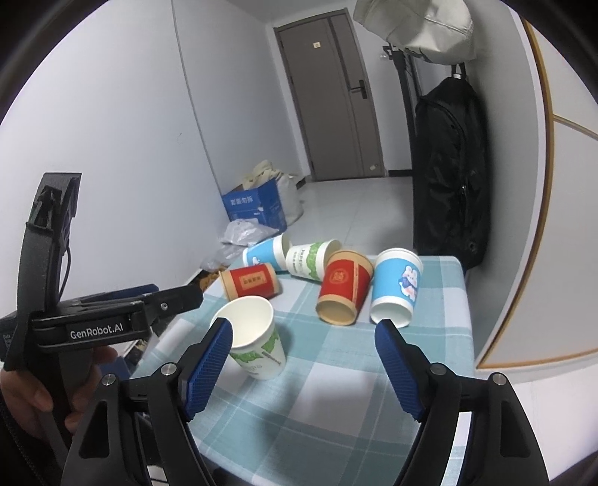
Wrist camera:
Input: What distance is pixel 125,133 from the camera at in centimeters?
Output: 74.4 cm
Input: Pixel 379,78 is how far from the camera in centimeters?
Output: 174.3 cm
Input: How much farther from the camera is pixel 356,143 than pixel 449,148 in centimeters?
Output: 195.9 cm
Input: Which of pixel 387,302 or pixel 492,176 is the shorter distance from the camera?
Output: Pixel 387,302
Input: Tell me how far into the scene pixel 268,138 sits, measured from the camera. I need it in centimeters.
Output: 196.2 cm
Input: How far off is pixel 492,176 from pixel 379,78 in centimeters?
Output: 223.6 cm
